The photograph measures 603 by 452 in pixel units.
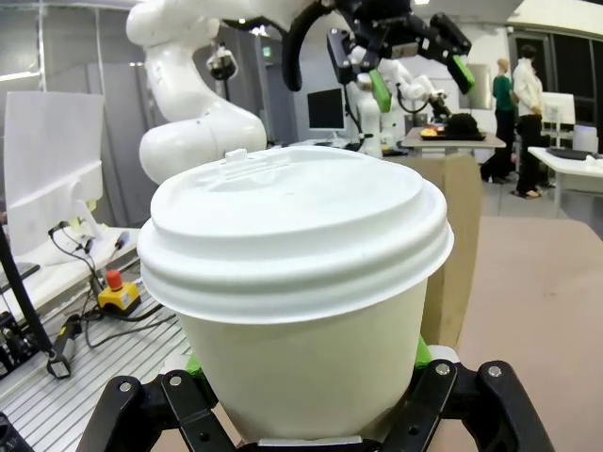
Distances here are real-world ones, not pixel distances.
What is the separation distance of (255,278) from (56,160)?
3.079 feet

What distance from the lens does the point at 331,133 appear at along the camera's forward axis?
119.40 inches

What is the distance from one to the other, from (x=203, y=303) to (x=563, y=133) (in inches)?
219.14

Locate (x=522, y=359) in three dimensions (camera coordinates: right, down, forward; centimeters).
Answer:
(23.0, 13.1, 28.9)

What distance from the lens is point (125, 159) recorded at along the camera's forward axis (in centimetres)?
302.3

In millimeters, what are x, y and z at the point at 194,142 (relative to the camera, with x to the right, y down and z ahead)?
(-189, -159, 570)

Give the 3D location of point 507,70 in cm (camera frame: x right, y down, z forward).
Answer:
(271.4, -215.6, 359.7)

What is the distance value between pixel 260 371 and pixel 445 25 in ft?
1.217

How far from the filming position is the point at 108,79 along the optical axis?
2.680 metres

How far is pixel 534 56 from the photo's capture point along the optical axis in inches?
115.74

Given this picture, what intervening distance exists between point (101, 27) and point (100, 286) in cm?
305.7

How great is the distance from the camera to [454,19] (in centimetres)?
477.0

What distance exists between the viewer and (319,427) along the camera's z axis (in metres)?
0.089

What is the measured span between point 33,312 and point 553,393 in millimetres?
674

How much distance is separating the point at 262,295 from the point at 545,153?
182.3cm

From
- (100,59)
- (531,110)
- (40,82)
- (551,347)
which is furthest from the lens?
(531,110)

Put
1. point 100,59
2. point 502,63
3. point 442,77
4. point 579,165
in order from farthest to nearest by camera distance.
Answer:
point 442,77, point 502,63, point 100,59, point 579,165

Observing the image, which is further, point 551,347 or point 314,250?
point 551,347

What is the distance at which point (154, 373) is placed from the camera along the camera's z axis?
538 mm

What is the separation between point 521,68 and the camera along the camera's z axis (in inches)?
117.21

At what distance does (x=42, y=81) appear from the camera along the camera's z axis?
2.098m

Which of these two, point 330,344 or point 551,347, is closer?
point 330,344

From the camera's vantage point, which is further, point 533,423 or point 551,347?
point 551,347
